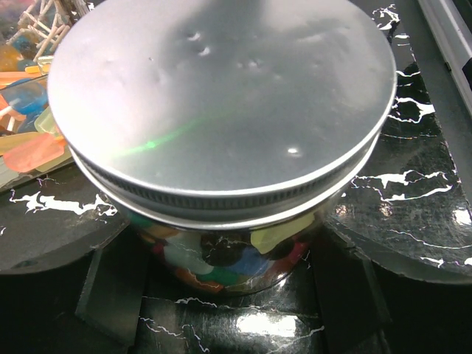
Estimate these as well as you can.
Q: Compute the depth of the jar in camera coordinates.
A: Close to 59 mm.
